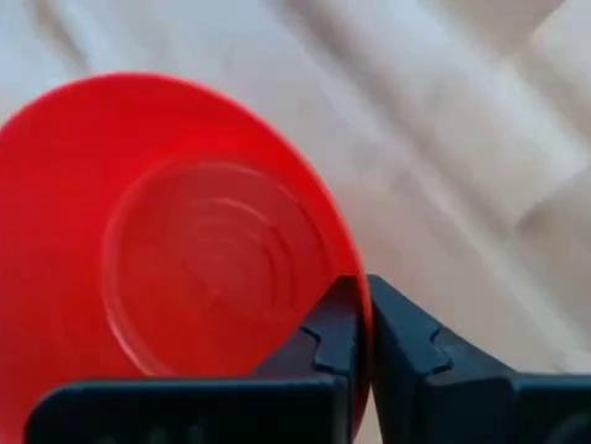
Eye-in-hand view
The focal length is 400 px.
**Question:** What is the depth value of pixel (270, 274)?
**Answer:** 0.131 meters

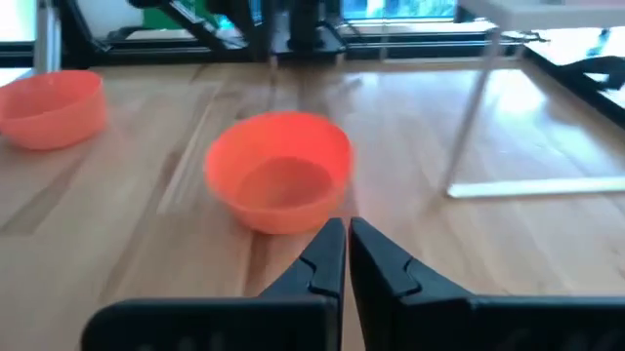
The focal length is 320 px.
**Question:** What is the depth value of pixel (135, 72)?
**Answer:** 0.506 meters

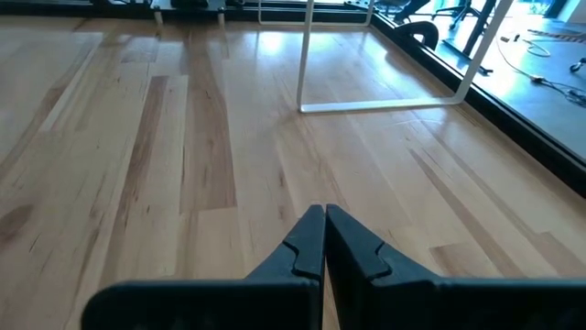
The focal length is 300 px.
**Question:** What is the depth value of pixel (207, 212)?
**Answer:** 0.230 meters

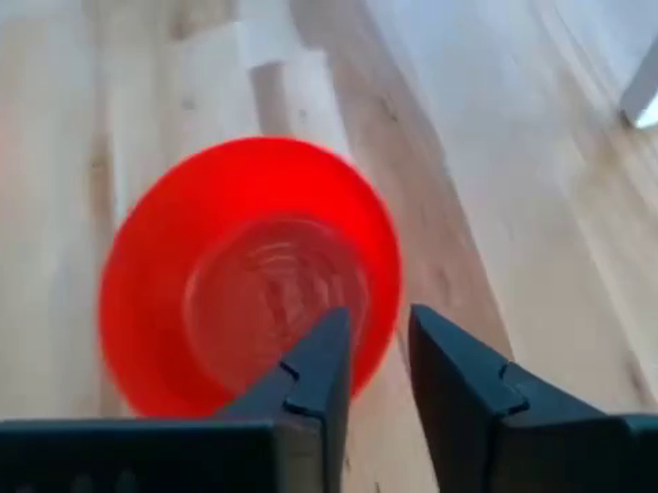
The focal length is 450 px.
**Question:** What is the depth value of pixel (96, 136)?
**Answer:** 0.267 meters

